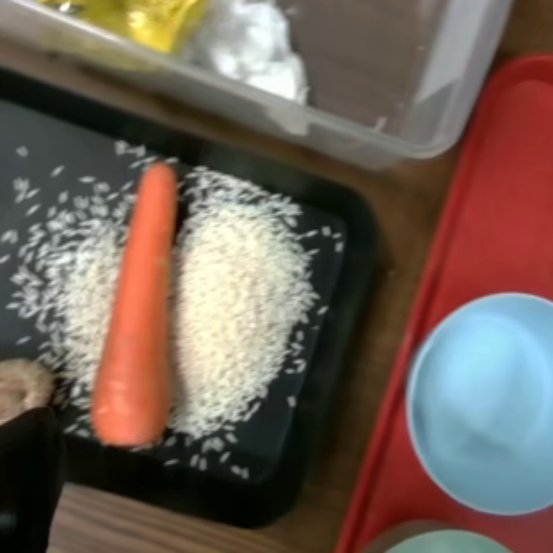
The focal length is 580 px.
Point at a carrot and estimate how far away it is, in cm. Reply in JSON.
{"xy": [130, 400], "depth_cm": 28.7}
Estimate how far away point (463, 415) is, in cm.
35.5
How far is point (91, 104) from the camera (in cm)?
31.2
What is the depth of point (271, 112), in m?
0.28
